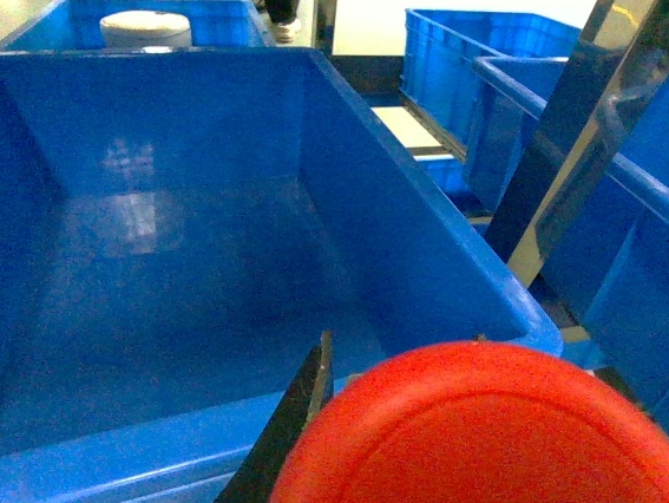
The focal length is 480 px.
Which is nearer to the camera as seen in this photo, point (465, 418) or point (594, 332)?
point (465, 418)

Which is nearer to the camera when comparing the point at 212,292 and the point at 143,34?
the point at 212,292

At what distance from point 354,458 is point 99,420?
38.1 centimetres

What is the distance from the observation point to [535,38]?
1066 mm

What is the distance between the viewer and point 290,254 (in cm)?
53.9

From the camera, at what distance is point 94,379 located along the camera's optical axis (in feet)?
1.331

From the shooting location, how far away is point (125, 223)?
1.852 feet

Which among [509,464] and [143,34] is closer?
[509,464]

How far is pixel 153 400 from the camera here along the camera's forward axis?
393 millimetres

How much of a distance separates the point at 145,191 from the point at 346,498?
0.615m

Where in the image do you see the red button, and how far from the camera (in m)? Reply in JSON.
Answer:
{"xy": [490, 449], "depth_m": 0.088}

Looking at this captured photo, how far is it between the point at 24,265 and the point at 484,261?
435 millimetres

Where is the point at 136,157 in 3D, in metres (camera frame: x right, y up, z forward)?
(-0.241, 0.115, 0.595)

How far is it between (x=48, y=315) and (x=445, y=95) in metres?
0.712

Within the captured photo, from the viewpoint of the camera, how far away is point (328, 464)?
8.6 cm

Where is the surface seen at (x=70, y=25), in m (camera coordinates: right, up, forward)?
(-0.454, 0.390, 0.848)

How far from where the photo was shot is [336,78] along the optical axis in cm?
50.8

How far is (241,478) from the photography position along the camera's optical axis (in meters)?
0.065
